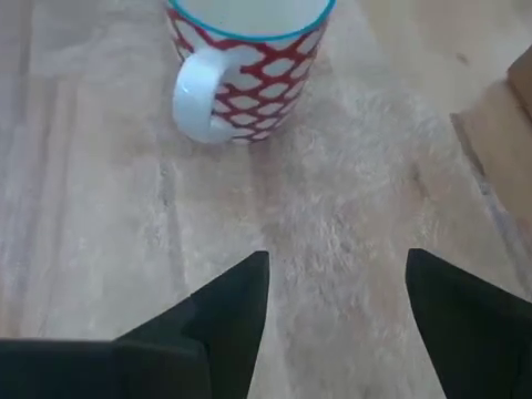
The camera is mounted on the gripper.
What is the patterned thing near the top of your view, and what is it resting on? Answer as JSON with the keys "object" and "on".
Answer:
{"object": "mug", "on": "pale brown surface"}
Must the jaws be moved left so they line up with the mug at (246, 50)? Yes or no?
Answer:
yes
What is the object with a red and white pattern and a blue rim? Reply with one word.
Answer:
Mug
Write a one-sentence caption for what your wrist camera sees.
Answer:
A red and white patterned mug stands on a pale brown surface beyond the dark gripper fingers.
